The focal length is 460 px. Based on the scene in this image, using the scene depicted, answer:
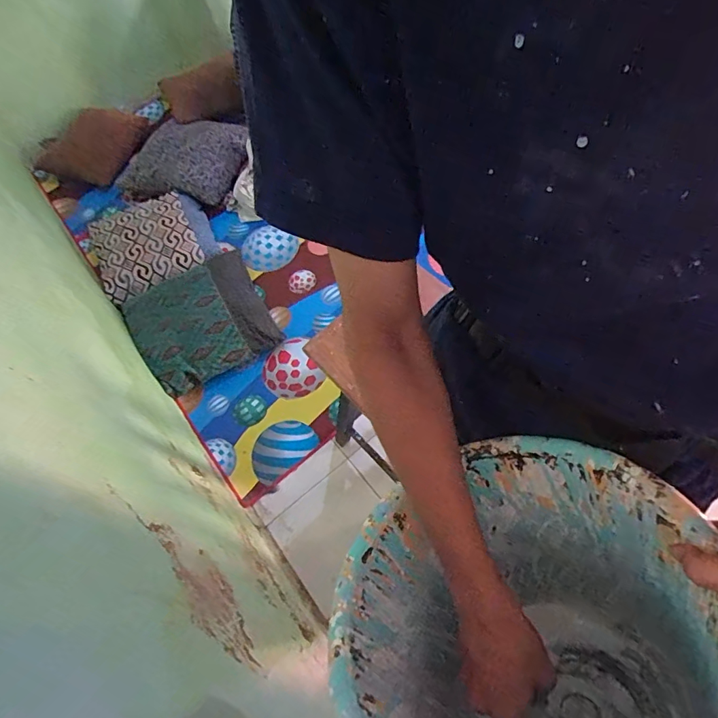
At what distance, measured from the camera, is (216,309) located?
4.789ft

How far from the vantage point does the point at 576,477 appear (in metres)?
0.396

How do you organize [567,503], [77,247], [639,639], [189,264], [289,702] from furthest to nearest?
[77,247] → [189,264] → [289,702] → [639,639] → [567,503]

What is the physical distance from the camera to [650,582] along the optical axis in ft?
1.370

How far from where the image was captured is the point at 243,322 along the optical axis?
1499mm

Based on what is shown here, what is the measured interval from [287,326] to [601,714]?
4.249 ft

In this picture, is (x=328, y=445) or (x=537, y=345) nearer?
(x=537, y=345)

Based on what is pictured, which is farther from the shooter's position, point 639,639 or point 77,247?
point 77,247

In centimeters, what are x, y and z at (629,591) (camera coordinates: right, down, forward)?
(27.8, 23.9, 47.4)

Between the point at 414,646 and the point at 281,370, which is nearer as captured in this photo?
the point at 414,646

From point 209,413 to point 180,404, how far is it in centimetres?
12.2

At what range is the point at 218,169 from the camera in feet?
6.016

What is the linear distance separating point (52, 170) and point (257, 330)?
1.351 m

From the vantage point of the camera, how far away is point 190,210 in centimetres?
170.5

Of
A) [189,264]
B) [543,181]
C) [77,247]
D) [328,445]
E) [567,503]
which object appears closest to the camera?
[543,181]

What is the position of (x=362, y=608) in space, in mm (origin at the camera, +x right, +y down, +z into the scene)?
(3, 210, 390)

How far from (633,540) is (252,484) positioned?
1.100 metres

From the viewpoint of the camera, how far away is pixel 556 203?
237 mm

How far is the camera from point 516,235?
0.880 feet

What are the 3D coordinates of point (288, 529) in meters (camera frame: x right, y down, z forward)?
(-0.196, 0.473, 1.286)

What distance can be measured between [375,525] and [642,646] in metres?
0.356

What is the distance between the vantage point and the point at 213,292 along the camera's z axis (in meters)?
1.520

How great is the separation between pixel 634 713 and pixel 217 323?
4.290 feet
